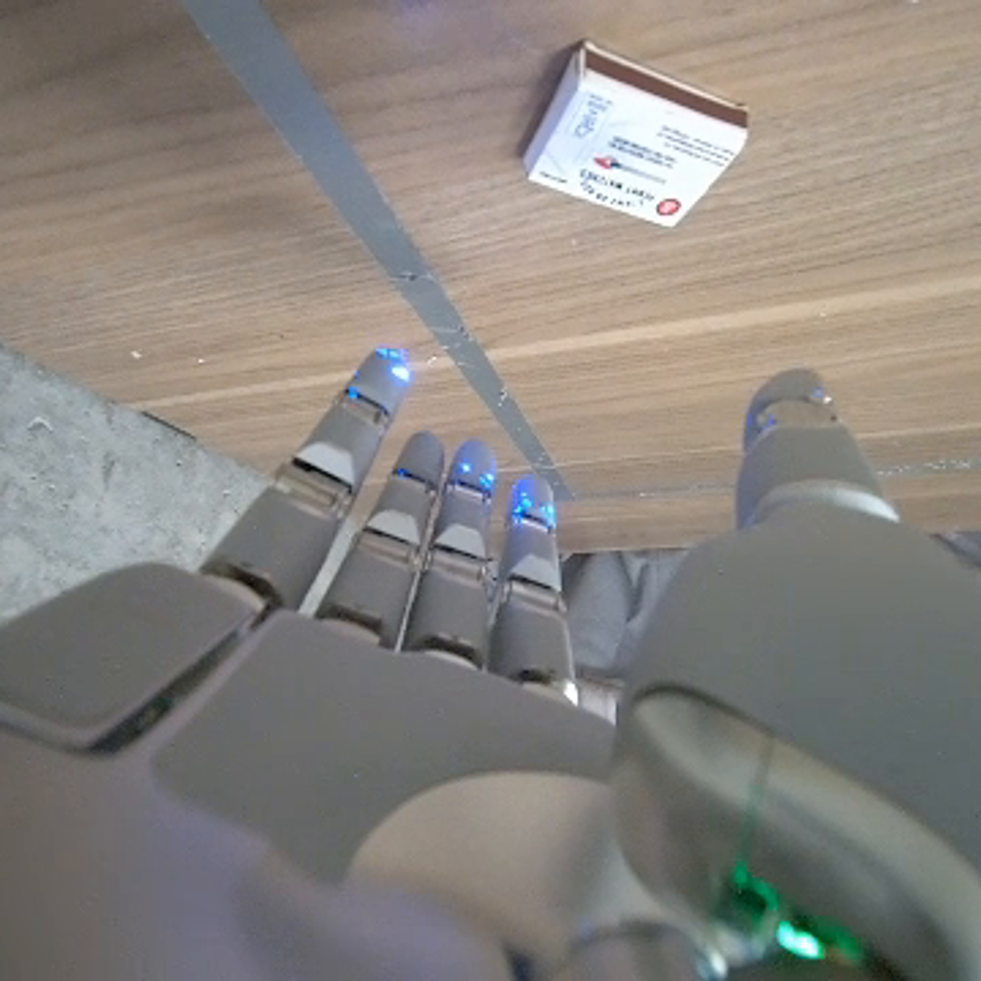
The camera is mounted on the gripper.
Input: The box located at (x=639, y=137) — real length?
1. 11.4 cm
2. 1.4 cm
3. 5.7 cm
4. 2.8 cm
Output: 3
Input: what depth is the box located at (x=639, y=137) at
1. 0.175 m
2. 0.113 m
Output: 1
